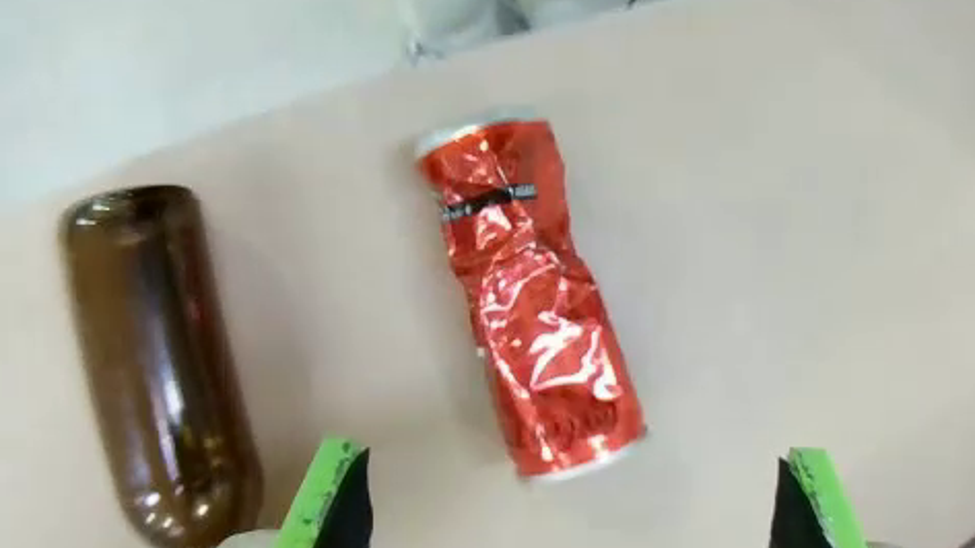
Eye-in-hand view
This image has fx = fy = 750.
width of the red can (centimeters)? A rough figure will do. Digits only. 4
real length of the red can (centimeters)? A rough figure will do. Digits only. 12
